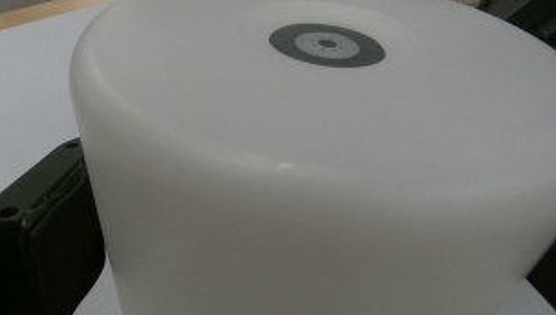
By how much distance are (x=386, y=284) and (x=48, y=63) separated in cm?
32.2

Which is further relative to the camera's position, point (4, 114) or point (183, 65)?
point (4, 114)

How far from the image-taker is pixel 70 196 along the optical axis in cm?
7.1

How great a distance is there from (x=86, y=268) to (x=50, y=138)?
0.585 ft

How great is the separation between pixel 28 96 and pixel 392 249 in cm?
28.4

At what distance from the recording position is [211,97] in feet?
0.16

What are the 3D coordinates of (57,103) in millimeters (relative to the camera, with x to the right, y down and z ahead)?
(-146, -36, 253)

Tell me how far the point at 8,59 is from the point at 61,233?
29.4cm

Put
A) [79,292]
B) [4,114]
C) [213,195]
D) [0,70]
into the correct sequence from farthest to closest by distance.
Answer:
1. [0,70]
2. [4,114]
3. [79,292]
4. [213,195]

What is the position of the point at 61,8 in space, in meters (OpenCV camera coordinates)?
(-0.243, -0.167, 0.423)

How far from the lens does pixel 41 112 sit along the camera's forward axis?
0.799ft

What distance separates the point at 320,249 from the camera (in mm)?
45

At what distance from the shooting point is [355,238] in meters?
0.04

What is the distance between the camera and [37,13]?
41.0 centimetres

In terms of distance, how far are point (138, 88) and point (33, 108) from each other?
242 millimetres

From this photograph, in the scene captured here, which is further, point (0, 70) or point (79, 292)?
point (0, 70)

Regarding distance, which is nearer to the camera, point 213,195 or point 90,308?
point 213,195

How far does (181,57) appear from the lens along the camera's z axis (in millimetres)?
56

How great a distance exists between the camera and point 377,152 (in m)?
0.05

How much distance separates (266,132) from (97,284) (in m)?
0.15

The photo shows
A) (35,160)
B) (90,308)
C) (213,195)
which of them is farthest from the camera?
(35,160)

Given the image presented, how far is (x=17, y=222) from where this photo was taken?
6.0 centimetres

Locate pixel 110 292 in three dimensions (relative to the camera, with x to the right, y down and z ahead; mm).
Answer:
(-69, 55, 160)
